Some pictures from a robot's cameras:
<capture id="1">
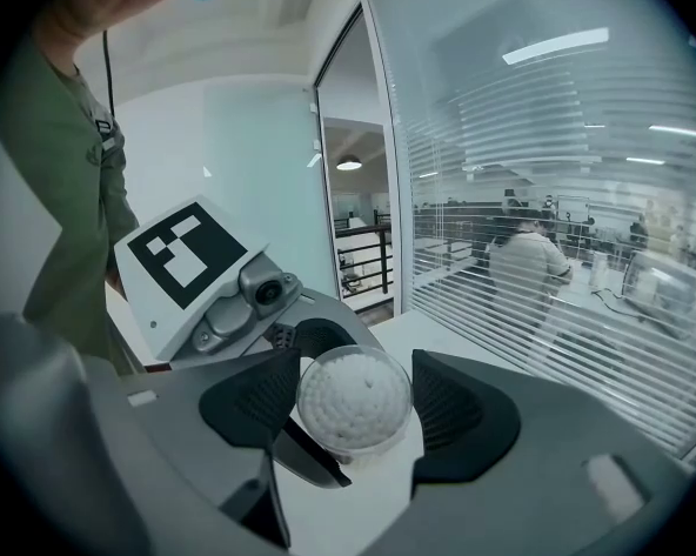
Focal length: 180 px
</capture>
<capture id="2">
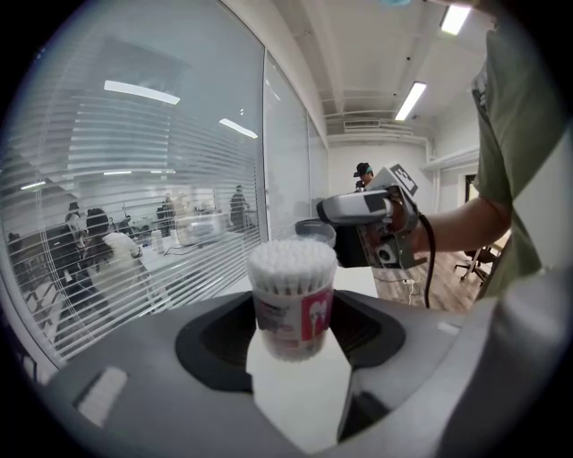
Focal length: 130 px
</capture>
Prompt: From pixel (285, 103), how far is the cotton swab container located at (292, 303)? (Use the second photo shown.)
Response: Approximately 141.4 centimetres.

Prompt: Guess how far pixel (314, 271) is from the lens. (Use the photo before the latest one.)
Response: Approximately 150.6 centimetres.

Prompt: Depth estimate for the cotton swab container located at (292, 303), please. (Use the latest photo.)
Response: Approximately 6.0 centimetres.

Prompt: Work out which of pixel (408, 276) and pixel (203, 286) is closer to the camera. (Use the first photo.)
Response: Pixel (203, 286).

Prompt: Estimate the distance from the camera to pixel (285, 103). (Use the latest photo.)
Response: Approximately 92.2 centimetres.

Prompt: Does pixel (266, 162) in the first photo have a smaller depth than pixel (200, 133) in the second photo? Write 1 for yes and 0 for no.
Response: 0

